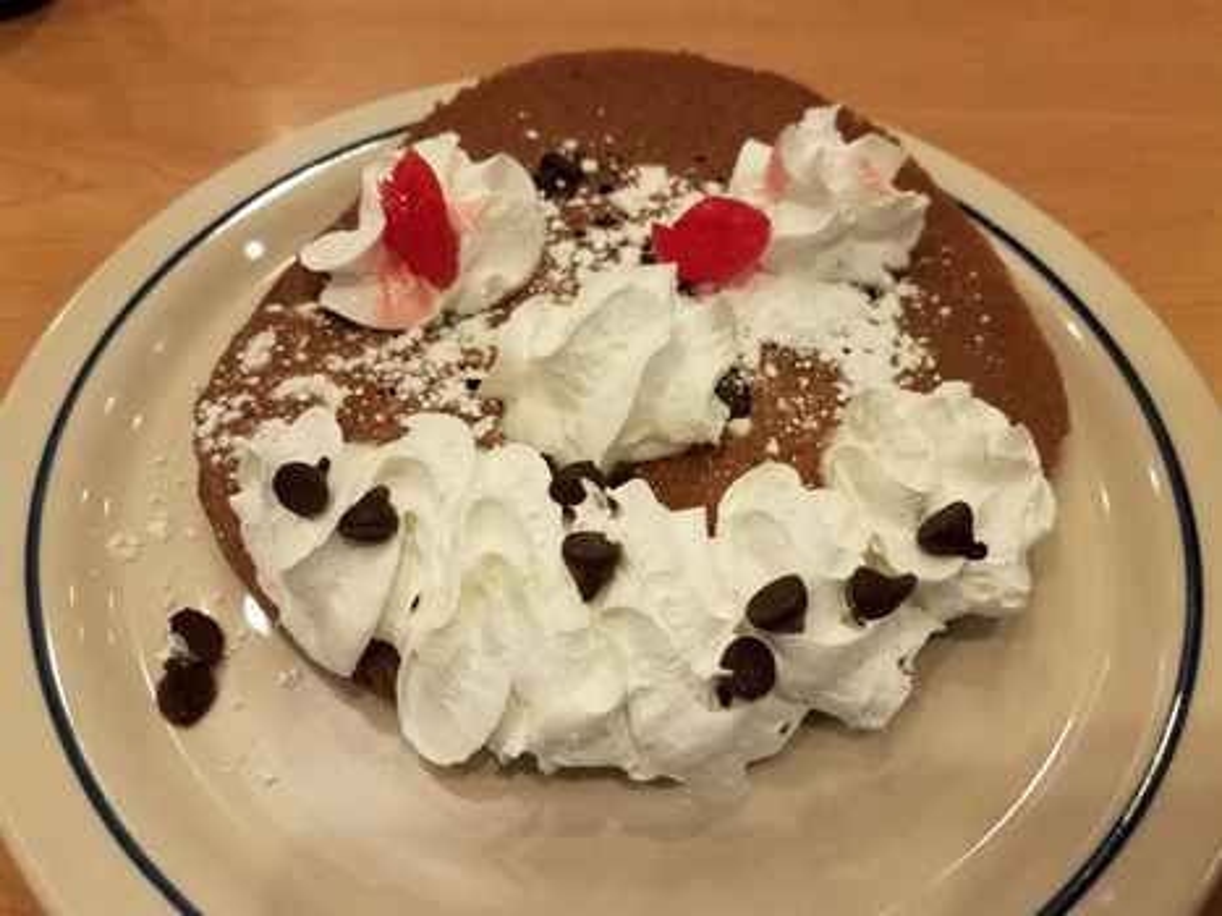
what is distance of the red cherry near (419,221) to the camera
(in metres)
0.365 metres
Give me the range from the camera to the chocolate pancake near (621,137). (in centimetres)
39.9 centimetres
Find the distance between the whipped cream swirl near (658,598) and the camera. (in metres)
0.326 metres
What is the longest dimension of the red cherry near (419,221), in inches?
1.0 inches
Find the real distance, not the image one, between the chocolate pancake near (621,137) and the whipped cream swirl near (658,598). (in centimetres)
11.4 centimetres
